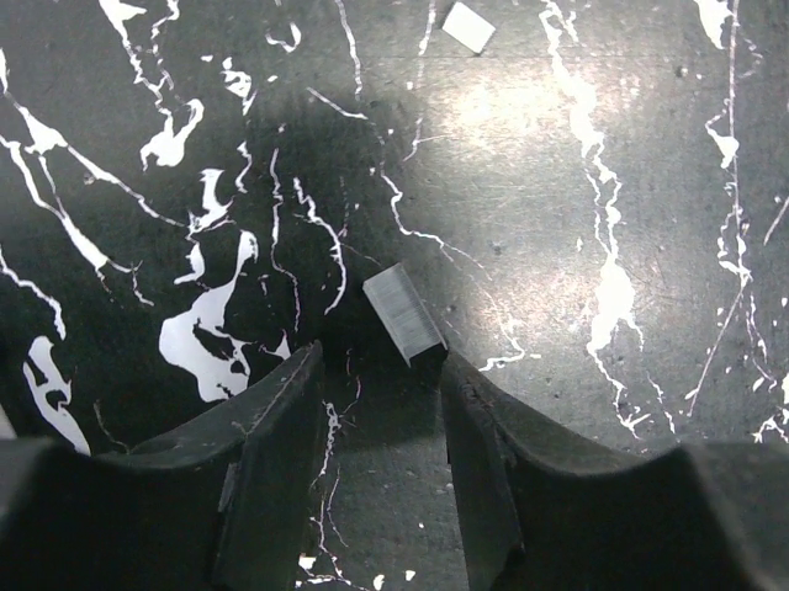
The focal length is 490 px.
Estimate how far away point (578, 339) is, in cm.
15.0
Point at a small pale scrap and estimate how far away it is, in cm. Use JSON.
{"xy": [469, 27], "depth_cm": 12.5}
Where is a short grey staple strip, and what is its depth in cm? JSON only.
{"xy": [406, 314], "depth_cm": 14.7}
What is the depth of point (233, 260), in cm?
14.2
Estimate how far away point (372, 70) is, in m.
0.128
